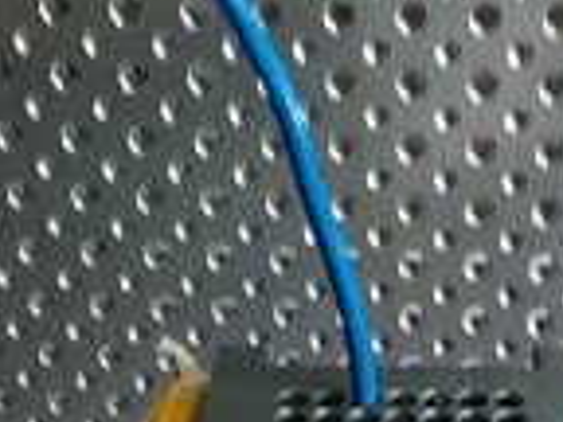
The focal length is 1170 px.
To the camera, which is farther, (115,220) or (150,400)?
(150,400)

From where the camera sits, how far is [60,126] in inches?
14.10

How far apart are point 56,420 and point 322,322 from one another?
0.341 ft

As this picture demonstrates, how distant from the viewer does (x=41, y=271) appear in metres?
0.38

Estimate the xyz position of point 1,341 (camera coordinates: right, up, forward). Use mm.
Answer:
(-92, -44, 400)

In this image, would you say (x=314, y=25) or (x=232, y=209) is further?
(x=232, y=209)

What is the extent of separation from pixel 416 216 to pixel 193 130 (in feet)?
0.23

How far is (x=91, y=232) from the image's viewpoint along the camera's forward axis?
37.4cm

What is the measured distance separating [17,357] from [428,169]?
15.6 centimetres

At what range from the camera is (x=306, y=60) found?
0.34m

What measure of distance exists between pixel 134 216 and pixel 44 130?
0.04m

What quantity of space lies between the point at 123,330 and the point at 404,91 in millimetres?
126

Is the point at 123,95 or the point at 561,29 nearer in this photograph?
the point at 561,29

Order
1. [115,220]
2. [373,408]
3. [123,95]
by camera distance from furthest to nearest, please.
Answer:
[115,220] > [123,95] > [373,408]

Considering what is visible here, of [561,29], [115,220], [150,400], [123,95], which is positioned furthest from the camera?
[150,400]

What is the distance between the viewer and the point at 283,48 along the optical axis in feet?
1.10

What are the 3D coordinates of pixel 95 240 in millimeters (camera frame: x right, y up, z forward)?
(-58, -9, 376)

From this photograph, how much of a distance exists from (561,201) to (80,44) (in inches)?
5.76

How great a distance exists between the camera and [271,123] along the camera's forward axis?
345 mm

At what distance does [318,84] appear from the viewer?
13.27 inches

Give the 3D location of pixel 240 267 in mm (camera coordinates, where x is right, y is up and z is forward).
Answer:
(-13, -18, 371)

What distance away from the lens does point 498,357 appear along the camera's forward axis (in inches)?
14.62

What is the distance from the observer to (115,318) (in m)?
0.39
